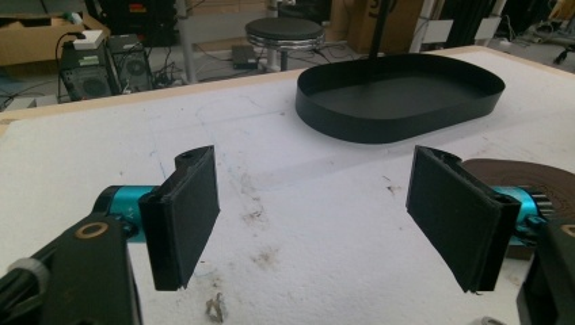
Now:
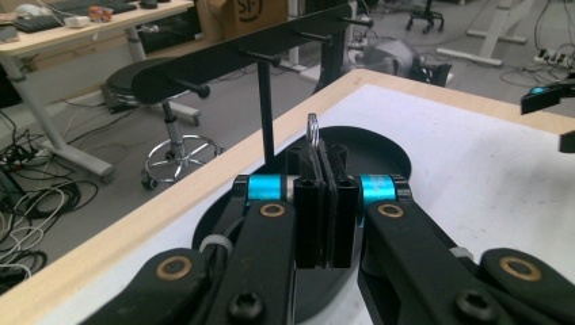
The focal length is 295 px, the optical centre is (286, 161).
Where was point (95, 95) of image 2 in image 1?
[226, 52]
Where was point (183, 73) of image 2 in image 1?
moved
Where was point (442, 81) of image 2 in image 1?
out of view
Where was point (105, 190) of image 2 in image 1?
hidden
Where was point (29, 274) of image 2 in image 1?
hidden
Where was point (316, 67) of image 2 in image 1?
hidden
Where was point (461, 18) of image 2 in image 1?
out of view
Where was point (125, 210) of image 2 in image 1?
hidden
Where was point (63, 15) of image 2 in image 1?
out of view
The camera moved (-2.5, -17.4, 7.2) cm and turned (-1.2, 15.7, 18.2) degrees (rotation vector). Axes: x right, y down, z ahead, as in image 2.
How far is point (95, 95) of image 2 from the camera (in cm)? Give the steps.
Same point in image 1: (226, 52)
Lens distortion: small
Without the rotation = (226, 52) rotated by (1.2, -15.7, -18.2) degrees = (97, 73)
Shift in y = 73 − 95 = -22 px
Pixels from centre = 73 − 161 = -88 px
Depth = (focal length × move down − pixels from centre × move ahead) / shift = (295 × (-17.4) − (-88) × 7.2) / (-22) = (-5133 − (-633.6)) / (-22) = -4499.4 / (-22) = 204.5 cm
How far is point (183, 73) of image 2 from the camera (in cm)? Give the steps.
Same point in image 1: it moved, so can't triangulate
Estimated depth ≈ 20.5 cm
